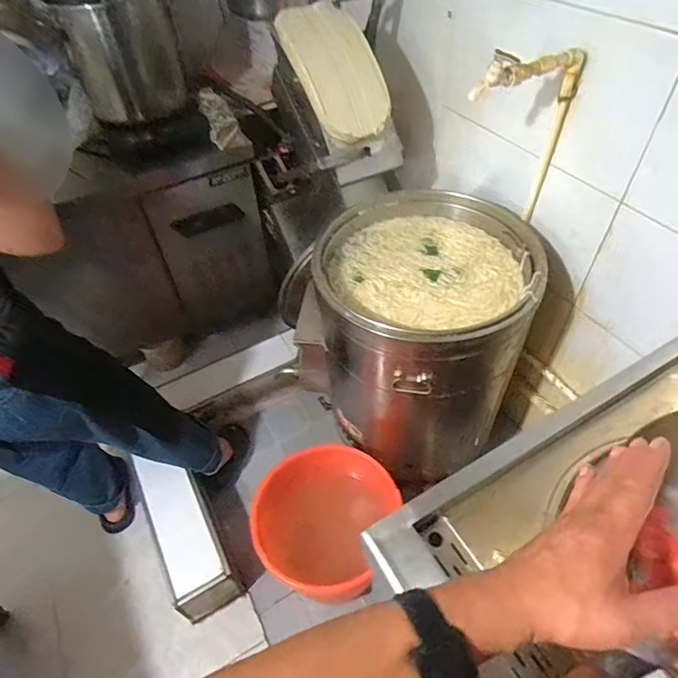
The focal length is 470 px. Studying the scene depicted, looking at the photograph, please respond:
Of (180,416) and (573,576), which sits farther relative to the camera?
(180,416)

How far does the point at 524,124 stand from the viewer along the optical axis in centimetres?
108.6

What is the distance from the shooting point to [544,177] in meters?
1.08

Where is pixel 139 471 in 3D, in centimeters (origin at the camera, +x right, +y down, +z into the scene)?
(-57.4, 38.0, 135.3)

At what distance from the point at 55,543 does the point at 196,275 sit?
101.6cm

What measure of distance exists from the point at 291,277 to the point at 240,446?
550 mm

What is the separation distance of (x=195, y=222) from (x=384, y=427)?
0.83 meters

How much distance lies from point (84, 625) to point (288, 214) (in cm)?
127.9

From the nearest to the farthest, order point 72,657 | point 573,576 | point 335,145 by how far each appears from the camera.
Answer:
point 573,576, point 335,145, point 72,657

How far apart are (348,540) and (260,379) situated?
0.60 metres

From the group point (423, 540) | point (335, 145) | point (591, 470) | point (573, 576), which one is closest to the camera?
point (573, 576)

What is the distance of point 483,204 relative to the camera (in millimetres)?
1197

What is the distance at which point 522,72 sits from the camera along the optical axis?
0.85 meters

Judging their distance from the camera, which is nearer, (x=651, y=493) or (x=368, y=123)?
(x=651, y=493)

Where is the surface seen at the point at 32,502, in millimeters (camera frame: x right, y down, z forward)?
(-1011, 541, 1555)

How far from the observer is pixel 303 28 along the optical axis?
3.536 ft

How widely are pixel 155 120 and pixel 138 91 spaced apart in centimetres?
9.1

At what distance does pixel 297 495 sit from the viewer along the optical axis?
1.20m

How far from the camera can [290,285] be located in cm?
138.0

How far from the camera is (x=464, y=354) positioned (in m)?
1.02

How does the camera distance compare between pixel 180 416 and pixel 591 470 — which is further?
pixel 180 416

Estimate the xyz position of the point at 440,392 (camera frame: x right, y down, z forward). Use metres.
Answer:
(0.230, 0.123, 1.074)

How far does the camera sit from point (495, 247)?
1171mm
